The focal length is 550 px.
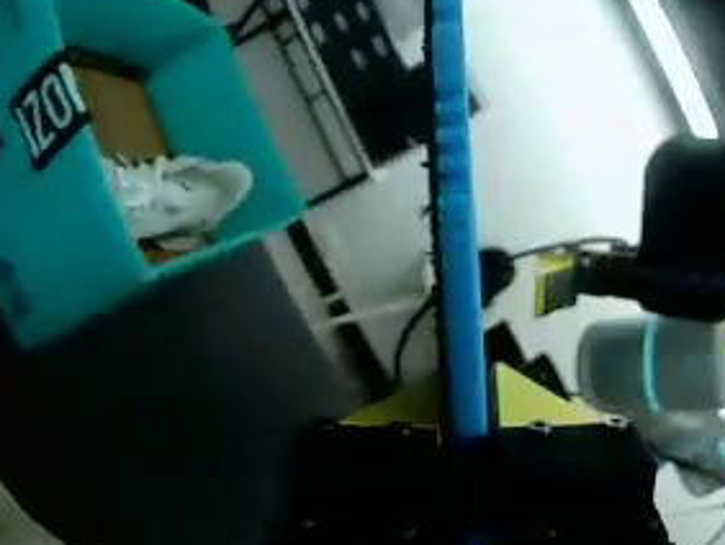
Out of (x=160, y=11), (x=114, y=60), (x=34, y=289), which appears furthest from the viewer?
(x=114, y=60)

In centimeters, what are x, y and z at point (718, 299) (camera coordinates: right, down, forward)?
(20.0, 2.4, 26.4)

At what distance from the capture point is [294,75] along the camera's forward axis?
3.089 meters

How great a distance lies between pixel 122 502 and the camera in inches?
15.47

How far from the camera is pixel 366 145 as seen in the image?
2743 millimetres

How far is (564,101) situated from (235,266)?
270.0 centimetres

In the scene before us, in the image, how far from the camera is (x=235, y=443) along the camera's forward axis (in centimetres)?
59.3

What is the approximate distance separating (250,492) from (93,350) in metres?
0.234

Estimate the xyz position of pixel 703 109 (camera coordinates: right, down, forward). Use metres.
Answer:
(1.835, -0.842, 2.427)

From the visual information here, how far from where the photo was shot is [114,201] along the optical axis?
12.47 inches

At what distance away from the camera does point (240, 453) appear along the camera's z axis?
59.2cm

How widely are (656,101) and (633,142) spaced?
0.308 meters

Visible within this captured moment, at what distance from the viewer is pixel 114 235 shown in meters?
0.320

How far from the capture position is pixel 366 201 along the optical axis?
317.8 centimetres

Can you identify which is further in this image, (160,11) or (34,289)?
(160,11)

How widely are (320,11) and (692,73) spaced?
2040 mm

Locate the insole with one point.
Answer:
(451,124)

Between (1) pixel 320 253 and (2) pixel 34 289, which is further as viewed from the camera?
(1) pixel 320 253
